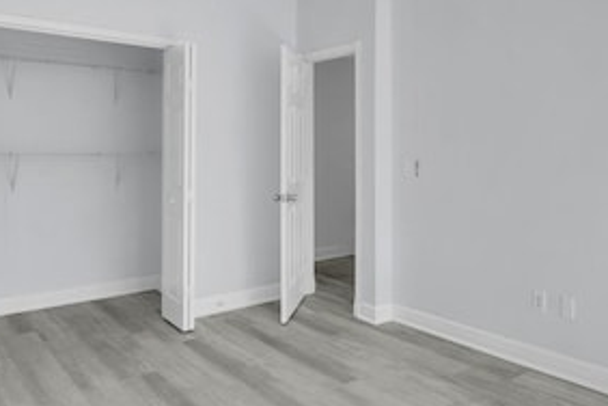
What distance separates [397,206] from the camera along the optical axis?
449 cm

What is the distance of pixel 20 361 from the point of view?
13.8ft

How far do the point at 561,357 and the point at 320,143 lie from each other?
447 cm

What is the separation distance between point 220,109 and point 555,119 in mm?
2867

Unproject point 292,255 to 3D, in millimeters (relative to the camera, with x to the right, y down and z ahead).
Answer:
(-48, 411, 4793)

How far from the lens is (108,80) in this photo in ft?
18.3

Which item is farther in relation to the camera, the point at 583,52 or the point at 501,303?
the point at 501,303

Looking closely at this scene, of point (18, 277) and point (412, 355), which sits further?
point (18, 277)

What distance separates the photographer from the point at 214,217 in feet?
16.7

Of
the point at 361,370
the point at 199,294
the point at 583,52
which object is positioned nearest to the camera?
the point at 583,52

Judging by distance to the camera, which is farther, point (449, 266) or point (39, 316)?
point (39, 316)

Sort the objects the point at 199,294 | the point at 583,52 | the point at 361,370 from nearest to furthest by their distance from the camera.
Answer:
the point at 583,52 → the point at 361,370 → the point at 199,294

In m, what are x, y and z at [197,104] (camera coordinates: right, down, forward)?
(-0.83, -0.83, 4.93)

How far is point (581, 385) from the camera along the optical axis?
3.22 m

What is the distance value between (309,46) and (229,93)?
82 centimetres

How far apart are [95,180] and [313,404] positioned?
3.29 meters

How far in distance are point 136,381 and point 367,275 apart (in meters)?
1.77

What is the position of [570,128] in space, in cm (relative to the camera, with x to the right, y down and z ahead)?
(161, -44, 316)

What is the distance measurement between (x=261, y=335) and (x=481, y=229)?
1.81 meters

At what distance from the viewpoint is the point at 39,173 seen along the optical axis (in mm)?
5392

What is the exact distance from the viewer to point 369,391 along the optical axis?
3376mm

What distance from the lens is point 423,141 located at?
418 cm

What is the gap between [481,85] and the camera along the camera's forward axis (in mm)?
3684
